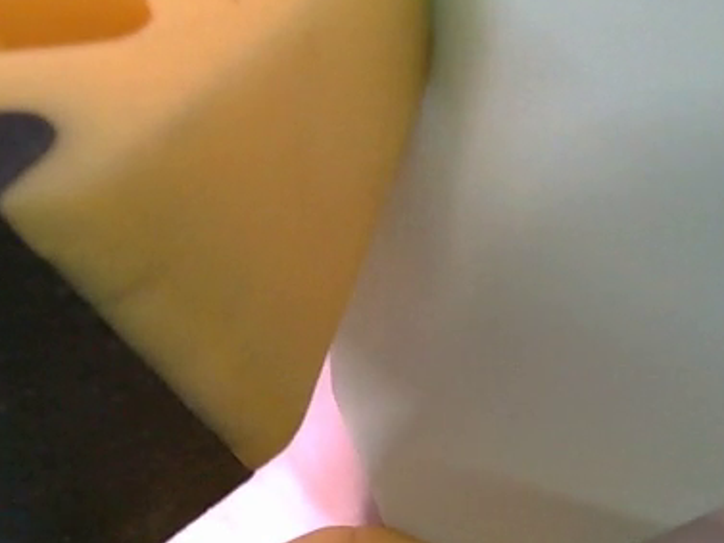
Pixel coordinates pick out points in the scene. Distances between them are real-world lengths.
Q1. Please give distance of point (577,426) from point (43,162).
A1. Roughly 4.8 centimetres.

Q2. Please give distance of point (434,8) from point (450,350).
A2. Roughly 3.2 centimetres.

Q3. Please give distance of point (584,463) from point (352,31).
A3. Roughly 4.1 centimetres.

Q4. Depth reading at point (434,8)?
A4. Estimated at 6.4 centimetres.

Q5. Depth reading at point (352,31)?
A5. Approximately 5.1 centimetres.

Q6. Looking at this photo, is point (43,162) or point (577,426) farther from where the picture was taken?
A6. Probably point (577,426).

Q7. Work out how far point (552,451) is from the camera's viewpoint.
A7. Looks like 6.7 centimetres.

